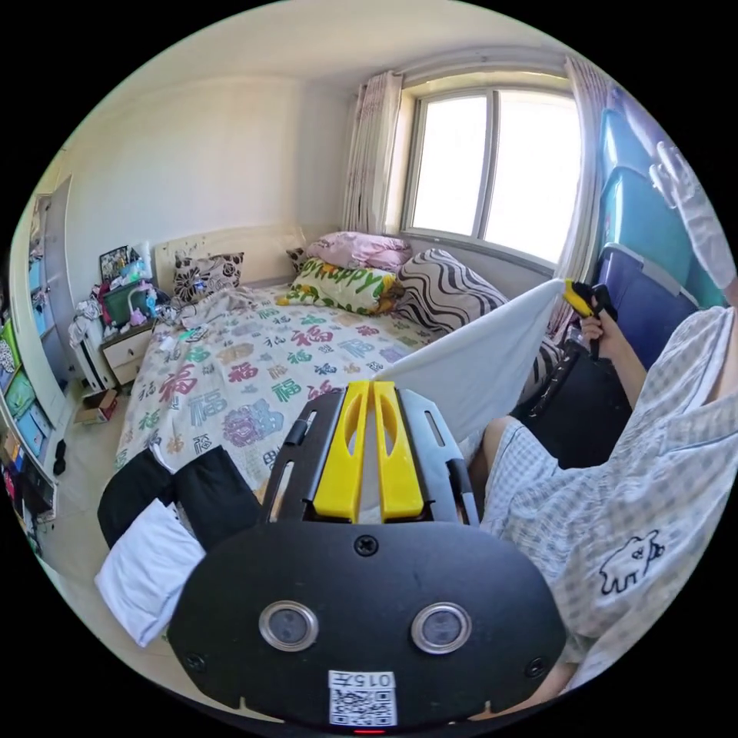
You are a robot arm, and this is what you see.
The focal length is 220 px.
How far is the surface at column 249, row 420 from where the picture was taken? Answer in centimetres. Just the number.
69.3
Tell me how far it is between the surface at column 305, row 503 and the surface at column 339, row 480. Answer in centimetres. Just the number.
1.4
What is the depth value of the surface at column 239, row 383? Answer in centimetres. Just the number.
84.2
What is the distance between the surface at column 443, row 202 and the surface at column 258, row 357, measured point to point? Answer in centimetres. Just the number.
204.9
Range to the surface at column 339, row 480? Answer in centimetres. Just the number.
6.8
From the camera's viewpoint, is the surface at column 541, row 259 closer in than the surface at column 443, row 202? True or false?
True.
